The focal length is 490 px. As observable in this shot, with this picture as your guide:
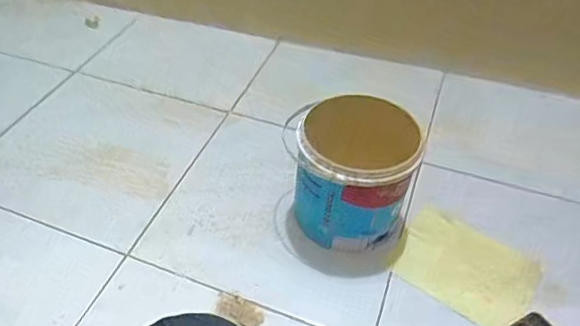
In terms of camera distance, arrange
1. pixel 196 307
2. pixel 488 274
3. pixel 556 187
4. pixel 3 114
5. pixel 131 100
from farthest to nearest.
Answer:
pixel 3 114 > pixel 131 100 > pixel 556 187 > pixel 488 274 > pixel 196 307

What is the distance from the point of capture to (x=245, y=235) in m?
0.831

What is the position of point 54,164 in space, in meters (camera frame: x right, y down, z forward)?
(-0.448, 0.003, 0.899)

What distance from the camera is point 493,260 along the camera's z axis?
2.674 ft

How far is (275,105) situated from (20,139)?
1.706 ft

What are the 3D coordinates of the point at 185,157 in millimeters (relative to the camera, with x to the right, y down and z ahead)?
(-208, -11, 952)

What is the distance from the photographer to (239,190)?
0.897 m

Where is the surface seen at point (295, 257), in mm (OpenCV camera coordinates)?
(7, 156, 811)

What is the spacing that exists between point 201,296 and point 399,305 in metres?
0.296

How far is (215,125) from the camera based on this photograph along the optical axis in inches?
40.37

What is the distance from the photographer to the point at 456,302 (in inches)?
29.78

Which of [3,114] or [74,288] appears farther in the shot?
[3,114]

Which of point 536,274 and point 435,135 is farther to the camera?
point 435,135

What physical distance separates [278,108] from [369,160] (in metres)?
0.326

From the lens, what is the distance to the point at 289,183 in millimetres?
895

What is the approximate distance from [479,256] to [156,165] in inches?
23.32

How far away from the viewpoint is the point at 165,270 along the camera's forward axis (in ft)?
2.501

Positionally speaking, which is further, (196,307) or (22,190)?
(22,190)

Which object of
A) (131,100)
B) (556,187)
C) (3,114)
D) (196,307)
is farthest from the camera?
(3,114)

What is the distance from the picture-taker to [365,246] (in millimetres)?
795

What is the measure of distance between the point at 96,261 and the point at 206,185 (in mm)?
236

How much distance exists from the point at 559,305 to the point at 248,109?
65.5cm

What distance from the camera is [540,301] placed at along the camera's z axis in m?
0.766
